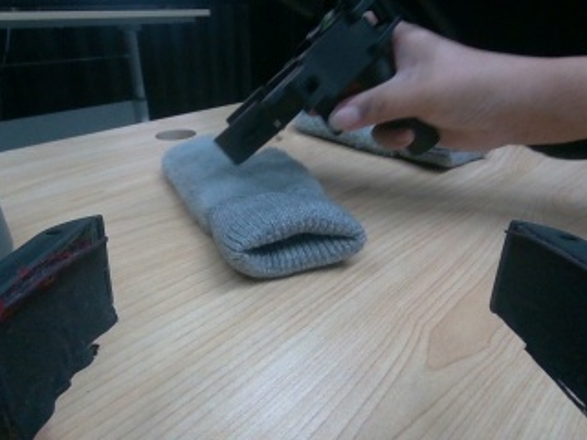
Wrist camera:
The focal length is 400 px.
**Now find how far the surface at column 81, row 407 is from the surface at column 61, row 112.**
1.518 meters

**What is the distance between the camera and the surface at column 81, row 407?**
0.144 meters

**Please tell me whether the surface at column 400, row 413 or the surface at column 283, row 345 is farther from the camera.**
the surface at column 283, row 345

